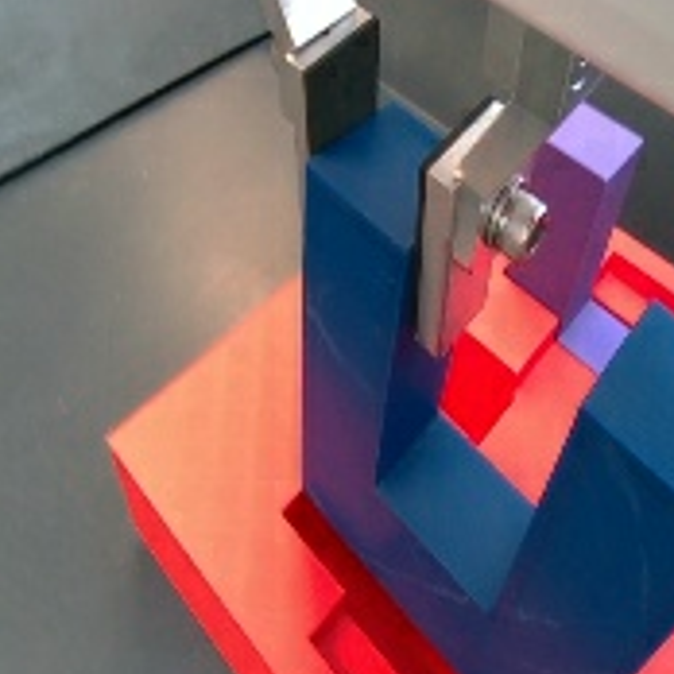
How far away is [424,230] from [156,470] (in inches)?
5.34

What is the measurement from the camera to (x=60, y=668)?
23.2 centimetres

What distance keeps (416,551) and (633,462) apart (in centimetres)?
7.7

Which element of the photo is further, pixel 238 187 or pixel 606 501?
pixel 238 187

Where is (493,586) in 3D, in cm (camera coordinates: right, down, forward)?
(4.2, 5.0, 15.8)

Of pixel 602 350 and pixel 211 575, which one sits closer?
pixel 211 575

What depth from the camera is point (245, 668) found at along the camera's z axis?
0.21 m

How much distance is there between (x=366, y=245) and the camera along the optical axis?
13.3 cm

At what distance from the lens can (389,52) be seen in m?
0.46

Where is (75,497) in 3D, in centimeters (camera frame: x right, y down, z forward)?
(-11.7, 5.4, 27.2)

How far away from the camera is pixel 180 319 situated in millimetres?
331

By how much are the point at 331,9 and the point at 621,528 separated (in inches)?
3.89

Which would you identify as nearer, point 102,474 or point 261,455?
point 261,455

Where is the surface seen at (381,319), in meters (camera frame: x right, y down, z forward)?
(0.010, -0.003, 0.139)

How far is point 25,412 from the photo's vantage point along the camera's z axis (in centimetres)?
29.6

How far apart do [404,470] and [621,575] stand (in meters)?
0.07

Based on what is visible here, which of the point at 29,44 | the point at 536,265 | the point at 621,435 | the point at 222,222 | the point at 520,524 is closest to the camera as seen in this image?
the point at 621,435

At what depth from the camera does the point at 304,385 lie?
0.582ft

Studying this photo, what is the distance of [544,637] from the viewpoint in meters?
0.14

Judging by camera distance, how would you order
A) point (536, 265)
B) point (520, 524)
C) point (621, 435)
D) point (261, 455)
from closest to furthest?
1. point (621, 435)
2. point (520, 524)
3. point (261, 455)
4. point (536, 265)

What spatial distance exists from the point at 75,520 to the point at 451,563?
181 millimetres

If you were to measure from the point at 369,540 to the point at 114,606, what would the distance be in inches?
4.87

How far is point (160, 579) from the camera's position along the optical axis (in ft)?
0.83
